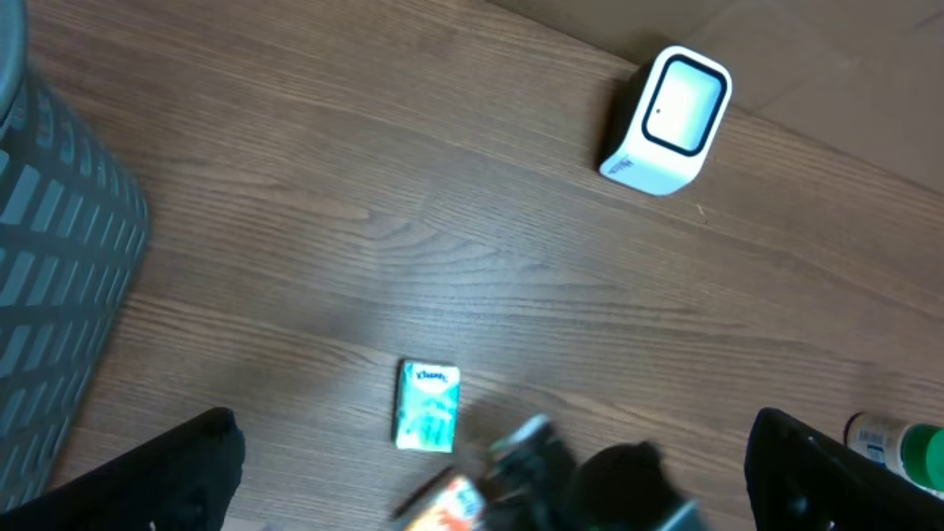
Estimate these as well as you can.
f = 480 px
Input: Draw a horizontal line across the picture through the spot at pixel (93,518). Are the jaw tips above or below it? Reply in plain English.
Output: The jaw tips appear above the spot at pixel (93,518) in the picture.
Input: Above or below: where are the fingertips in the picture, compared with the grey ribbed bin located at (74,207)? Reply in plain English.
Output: The fingertips appear below the grey ribbed bin located at (74,207) in the picture.
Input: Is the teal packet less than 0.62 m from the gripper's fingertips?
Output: Yes
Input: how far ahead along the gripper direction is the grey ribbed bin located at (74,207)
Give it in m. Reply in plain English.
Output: About 0.164 m.
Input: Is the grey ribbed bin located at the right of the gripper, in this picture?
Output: No
